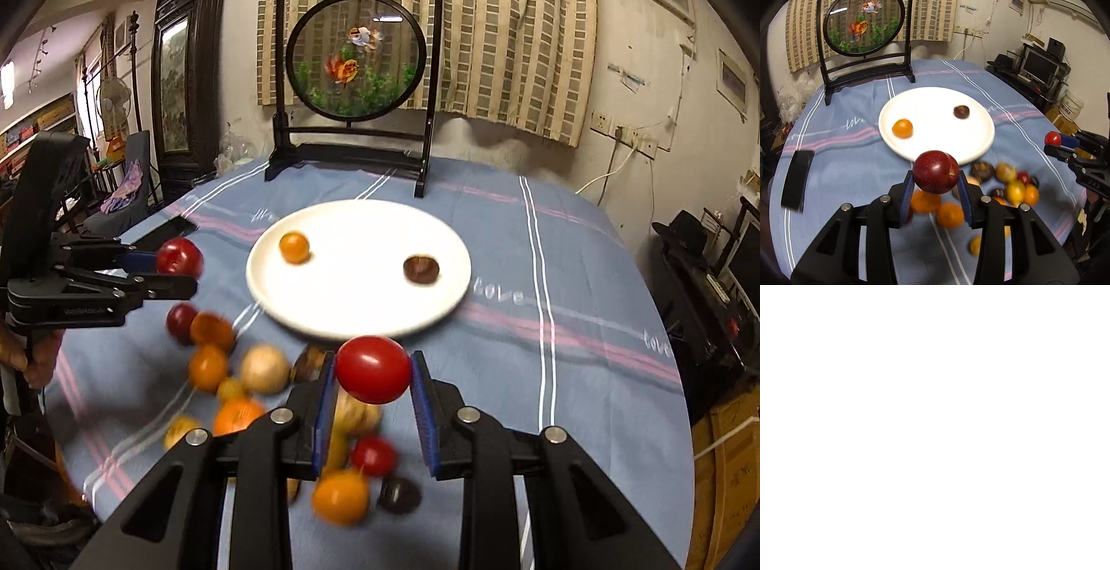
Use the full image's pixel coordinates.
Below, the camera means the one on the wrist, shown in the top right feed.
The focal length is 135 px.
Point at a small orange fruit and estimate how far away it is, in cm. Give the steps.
Pixel: (902, 128)
Endpoints: (902, 118), (902, 139)
Span in pixels = 139 - 118 = 21 px
Real span ≈ 3.9 cm
Depth = focal length · real span / span in pixels = 135 · 3.9 / 21 = 25.1 cm
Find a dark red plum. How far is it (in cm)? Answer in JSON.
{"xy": [936, 172], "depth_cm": 9.7}
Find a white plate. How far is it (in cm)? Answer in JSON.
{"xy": [980, 145], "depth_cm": 26.3}
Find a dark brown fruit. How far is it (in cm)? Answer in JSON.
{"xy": [961, 112], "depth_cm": 32.1}
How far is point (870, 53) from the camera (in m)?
0.38
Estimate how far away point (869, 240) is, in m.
0.04
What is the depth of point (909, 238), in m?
0.15
